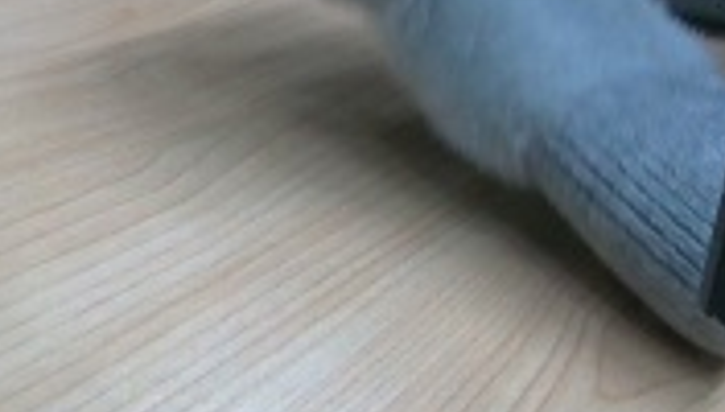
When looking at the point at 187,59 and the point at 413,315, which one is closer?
the point at 413,315

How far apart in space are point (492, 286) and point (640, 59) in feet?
0.213

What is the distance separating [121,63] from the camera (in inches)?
12.03

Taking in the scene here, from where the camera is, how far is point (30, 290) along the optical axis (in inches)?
7.77

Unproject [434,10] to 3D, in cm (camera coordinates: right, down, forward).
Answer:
(1.8, -5.1, 23.4)

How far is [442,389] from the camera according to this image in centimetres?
19.6

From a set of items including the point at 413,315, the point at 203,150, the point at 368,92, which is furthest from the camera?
the point at 368,92

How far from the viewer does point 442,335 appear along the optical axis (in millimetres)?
210

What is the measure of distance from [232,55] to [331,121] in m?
0.057

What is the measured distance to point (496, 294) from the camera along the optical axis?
0.743 ft

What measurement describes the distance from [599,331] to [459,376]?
0.040 metres

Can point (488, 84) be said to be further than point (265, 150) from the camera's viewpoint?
No

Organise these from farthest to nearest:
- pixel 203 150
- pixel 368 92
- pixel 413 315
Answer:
pixel 368 92, pixel 203 150, pixel 413 315

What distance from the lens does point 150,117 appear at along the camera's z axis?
0.904 ft

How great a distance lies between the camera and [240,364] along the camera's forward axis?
7.52 inches

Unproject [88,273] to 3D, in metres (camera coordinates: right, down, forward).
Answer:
(-0.065, 0.016, 0.207)

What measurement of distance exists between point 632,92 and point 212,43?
16.3cm

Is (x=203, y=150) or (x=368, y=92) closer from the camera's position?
(x=203, y=150)

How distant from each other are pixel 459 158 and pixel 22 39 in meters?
0.161

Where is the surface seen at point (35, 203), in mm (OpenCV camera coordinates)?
(-86, 0, 226)

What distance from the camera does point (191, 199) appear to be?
239 mm

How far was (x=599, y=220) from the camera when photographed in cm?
21.7
